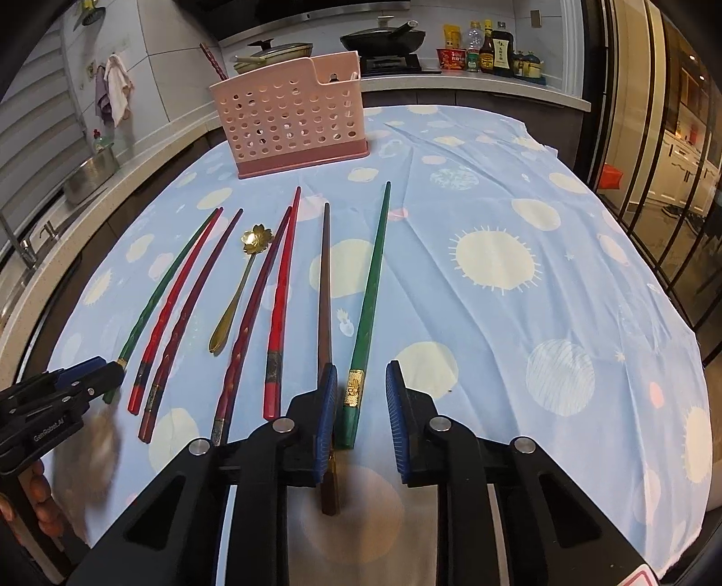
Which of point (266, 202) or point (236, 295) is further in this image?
point (266, 202)

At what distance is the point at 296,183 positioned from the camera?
11.47 inches

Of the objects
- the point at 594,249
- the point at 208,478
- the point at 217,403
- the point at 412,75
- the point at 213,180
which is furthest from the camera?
the point at 412,75

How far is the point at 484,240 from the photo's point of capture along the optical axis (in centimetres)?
19.4

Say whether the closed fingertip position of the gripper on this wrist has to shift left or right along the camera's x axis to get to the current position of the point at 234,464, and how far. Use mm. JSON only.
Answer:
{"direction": "left", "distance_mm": 37}

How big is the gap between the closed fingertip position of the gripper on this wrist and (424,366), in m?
0.032

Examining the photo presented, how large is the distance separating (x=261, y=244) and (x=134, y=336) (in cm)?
13.9

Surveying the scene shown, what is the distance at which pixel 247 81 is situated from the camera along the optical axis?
0.229 metres

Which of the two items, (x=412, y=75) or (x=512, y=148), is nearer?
(x=512, y=148)

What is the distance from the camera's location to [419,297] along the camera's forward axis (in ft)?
0.550

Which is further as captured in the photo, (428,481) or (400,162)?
(400,162)

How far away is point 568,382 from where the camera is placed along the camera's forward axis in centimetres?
11.7

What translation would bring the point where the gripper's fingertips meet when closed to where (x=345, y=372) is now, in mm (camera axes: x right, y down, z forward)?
(-10, -1, 12)

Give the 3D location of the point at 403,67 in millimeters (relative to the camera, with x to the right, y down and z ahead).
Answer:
(144, -832, 719)

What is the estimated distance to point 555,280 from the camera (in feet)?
0.532

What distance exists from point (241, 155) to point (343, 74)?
17.6cm

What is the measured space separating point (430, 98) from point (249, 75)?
2.091 feet

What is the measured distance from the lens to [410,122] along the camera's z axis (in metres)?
0.402

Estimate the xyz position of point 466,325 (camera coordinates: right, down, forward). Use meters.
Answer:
(0.058, 0.013, 0.150)

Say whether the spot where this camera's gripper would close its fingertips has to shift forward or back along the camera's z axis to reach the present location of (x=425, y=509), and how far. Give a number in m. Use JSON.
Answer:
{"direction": "back", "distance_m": 0.036}

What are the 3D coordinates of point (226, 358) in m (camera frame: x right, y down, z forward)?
(-0.084, 0.034, 0.155)

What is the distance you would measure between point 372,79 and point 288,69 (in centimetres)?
54.1

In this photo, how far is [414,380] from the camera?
0.134m

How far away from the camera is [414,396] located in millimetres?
94

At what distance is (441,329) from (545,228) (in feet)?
0.479

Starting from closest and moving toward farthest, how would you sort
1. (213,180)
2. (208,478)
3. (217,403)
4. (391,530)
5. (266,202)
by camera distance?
1. (208,478)
2. (391,530)
3. (217,403)
4. (266,202)
5. (213,180)

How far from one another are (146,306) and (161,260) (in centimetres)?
6.6
